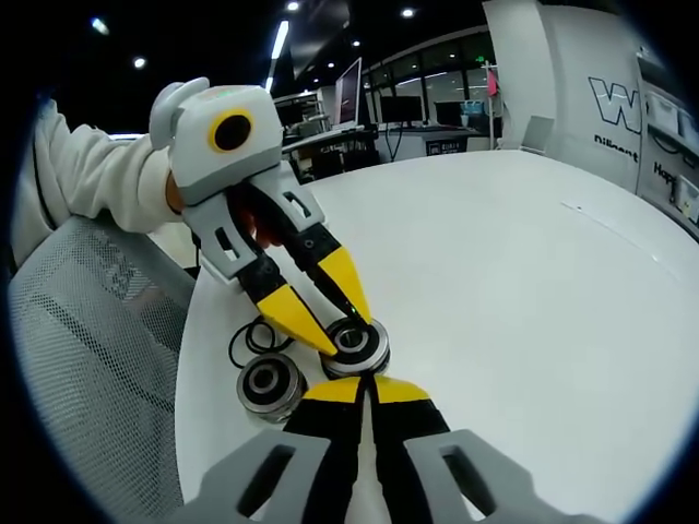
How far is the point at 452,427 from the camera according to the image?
0.299 ft

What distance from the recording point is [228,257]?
11.7cm

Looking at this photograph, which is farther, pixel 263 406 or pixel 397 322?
pixel 397 322

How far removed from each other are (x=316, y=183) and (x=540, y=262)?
0.49 meters

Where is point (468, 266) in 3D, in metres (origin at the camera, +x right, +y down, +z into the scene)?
(0.098, -0.001, 0.193)

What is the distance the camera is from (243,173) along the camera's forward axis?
13.1 cm

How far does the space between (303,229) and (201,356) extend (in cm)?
14.0

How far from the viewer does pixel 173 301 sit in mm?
220

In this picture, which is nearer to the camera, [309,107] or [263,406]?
[263,406]

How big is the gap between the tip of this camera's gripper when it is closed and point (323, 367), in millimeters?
26

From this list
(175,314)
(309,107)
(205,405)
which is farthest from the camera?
(309,107)

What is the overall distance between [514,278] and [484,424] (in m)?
0.13

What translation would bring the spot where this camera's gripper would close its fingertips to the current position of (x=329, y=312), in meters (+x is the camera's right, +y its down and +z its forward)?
(-0.028, -0.027, 0.051)

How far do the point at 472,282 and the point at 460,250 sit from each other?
0.05 m

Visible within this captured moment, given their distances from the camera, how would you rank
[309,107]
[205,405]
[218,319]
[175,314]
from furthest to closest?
[309,107]
[175,314]
[218,319]
[205,405]

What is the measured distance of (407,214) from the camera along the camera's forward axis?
0.986 feet

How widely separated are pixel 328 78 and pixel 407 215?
16.695ft

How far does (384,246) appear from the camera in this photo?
243 mm

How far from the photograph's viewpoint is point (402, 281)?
0.19 metres

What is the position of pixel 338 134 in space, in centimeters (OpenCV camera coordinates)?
(-6.7, -41.0, 62.5)

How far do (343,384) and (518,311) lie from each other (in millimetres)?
135

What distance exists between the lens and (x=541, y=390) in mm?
90

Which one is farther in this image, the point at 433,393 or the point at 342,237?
the point at 342,237

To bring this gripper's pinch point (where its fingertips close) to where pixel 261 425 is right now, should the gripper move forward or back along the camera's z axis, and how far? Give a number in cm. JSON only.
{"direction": "back", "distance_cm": 2.1}

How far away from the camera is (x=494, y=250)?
20.6 centimetres

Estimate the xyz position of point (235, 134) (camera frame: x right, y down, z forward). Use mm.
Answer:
(-72, -78, 104)

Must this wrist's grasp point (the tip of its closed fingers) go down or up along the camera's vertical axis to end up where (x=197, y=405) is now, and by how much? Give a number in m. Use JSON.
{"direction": "down", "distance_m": 0.037}
